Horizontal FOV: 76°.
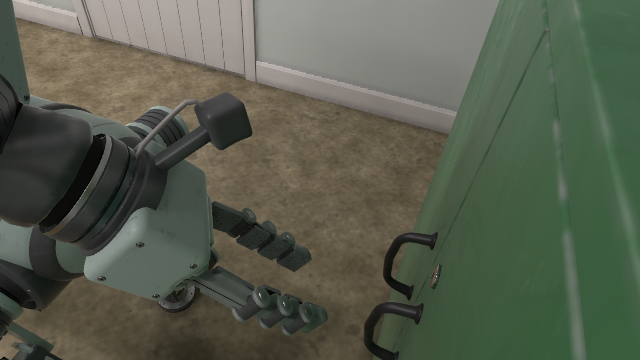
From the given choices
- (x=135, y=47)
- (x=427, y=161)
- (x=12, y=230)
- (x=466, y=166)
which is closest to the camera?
(x=466, y=166)

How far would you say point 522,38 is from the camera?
0.304 metres

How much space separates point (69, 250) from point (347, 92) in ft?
4.286

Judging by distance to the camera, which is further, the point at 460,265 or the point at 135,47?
the point at 135,47

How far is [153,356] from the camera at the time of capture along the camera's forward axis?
36.82 inches

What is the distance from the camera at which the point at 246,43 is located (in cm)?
167.1

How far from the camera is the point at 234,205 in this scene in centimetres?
127.4

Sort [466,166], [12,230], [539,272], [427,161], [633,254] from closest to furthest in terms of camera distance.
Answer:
[633,254], [539,272], [466,166], [12,230], [427,161]

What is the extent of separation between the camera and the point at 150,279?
9.25 inches

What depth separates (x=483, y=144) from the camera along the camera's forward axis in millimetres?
331

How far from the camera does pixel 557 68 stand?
191mm

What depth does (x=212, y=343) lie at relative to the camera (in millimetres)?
966

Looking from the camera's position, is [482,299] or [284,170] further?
[284,170]

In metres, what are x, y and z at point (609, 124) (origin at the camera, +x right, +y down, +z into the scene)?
(0.088, -0.017, 0.125)

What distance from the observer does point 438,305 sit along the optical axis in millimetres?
309

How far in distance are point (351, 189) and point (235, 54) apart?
0.821m

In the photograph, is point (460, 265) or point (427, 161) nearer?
point (460, 265)

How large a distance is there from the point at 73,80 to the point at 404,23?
52.38 inches

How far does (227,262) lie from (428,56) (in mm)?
978

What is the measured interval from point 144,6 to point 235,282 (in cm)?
181.4

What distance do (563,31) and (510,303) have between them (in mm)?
135

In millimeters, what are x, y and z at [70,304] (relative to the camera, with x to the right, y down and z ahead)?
(-610, 304, 1007)

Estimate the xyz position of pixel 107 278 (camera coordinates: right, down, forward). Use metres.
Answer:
(-0.117, 0.054, 0.226)
